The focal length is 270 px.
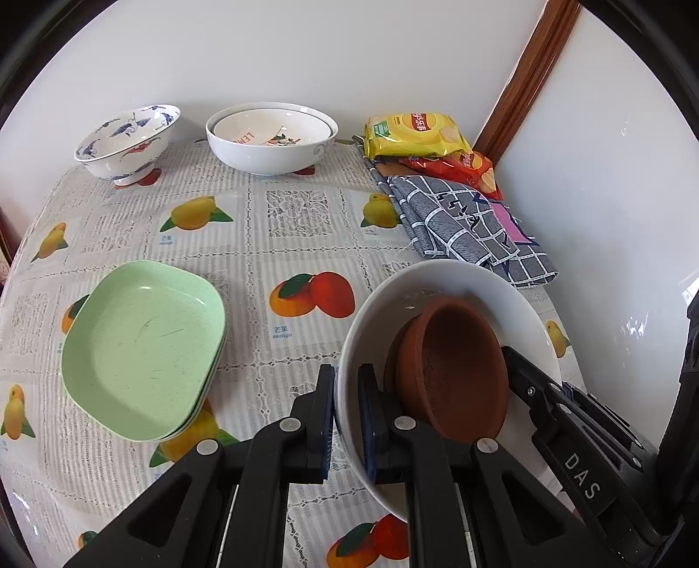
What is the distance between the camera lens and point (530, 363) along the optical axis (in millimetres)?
117

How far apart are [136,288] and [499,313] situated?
11.30 inches

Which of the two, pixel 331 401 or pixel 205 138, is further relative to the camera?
pixel 205 138

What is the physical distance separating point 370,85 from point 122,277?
512 millimetres

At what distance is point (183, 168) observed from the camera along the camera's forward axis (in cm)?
31.5

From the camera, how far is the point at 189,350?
18.9 cm

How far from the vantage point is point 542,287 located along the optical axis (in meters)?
0.388

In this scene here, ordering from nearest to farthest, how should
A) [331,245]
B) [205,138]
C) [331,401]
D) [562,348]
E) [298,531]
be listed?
[331,401] < [298,531] < [331,245] < [562,348] < [205,138]

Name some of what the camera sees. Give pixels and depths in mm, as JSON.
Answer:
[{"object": "table", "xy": [262, 271], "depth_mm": 260}, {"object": "white bowl", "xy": [441, 280], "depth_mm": 125}]

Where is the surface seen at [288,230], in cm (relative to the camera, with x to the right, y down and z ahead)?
(-6.6, -8.6, 29.7)

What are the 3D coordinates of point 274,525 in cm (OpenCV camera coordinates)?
(-1.5, 4.7, 4.1)

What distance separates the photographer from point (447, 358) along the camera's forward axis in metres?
0.131

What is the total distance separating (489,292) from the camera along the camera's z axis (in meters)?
0.130

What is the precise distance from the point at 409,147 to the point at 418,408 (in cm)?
42.4

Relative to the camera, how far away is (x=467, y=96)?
43.1 centimetres

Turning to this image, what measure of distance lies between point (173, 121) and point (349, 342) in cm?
38.4

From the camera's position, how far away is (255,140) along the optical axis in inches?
14.45

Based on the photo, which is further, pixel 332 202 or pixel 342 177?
pixel 342 177
